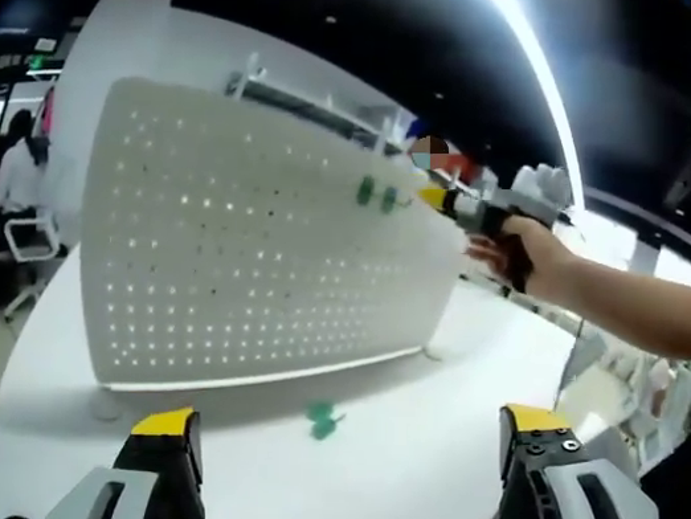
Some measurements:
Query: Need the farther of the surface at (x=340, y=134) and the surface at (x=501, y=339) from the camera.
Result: The surface at (x=340, y=134).
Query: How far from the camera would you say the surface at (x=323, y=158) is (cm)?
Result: About 33.5 cm.
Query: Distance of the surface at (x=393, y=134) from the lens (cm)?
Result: About 288.0 cm.
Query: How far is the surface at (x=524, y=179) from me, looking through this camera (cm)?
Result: About 27.8 cm.
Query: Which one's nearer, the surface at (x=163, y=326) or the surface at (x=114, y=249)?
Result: The surface at (x=114, y=249).
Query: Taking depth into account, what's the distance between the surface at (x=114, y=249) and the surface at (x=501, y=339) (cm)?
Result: About 115.3 cm.
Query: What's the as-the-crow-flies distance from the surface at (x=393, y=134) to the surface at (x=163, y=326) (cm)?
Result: About 307.9 cm.
